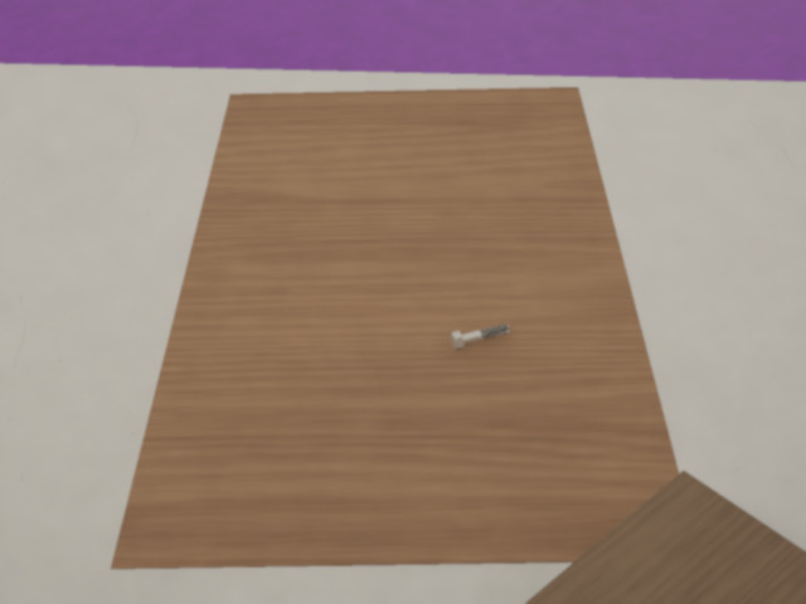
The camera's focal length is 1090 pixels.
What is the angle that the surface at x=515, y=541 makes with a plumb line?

roughly 90°

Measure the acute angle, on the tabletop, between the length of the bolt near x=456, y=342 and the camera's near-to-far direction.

roughly 72°

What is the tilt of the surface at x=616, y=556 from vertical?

roughly 90°

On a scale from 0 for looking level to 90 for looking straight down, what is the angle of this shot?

roughly 39°

